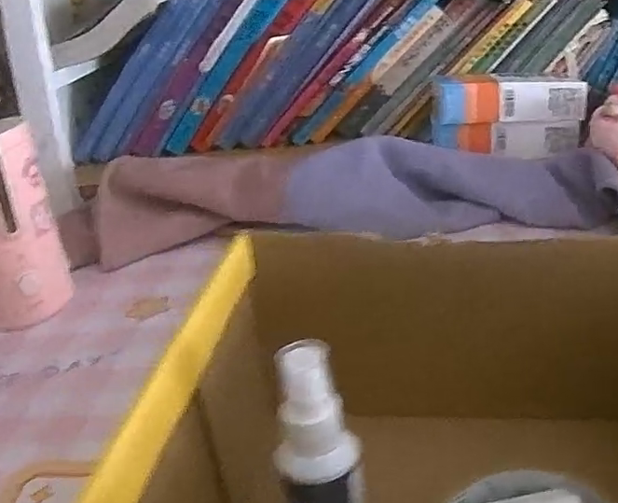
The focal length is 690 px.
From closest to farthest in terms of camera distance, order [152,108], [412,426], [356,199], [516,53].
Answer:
[412,426]
[356,199]
[516,53]
[152,108]

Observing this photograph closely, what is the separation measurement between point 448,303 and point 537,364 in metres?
0.062

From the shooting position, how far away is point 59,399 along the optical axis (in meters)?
0.463

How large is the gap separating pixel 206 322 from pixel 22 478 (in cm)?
18.9

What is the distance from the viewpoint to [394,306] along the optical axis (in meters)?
0.367

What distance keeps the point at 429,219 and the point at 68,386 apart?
34.2 centimetres

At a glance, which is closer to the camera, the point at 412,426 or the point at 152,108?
the point at 412,426

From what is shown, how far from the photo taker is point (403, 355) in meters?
0.380

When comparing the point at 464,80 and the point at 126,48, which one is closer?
the point at 464,80

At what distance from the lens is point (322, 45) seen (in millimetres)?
728

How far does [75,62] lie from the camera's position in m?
0.722

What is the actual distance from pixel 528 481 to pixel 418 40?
0.535 metres

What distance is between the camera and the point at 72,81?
0.749 meters

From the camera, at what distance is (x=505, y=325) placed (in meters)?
0.359

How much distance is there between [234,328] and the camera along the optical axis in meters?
0.345

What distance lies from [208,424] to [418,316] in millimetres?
129

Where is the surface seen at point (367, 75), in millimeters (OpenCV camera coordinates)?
(58, -191, 735)

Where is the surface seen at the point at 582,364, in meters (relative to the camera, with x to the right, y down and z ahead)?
(0.150, 0.059, 0.359)

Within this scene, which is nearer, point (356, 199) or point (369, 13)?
point (356, 199)

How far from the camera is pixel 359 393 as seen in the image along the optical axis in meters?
0.398

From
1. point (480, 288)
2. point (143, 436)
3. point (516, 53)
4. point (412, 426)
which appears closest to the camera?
point (143, 436)

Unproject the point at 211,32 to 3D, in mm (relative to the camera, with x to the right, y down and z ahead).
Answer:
(-112, -244, 742)

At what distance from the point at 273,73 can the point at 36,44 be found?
258 mm
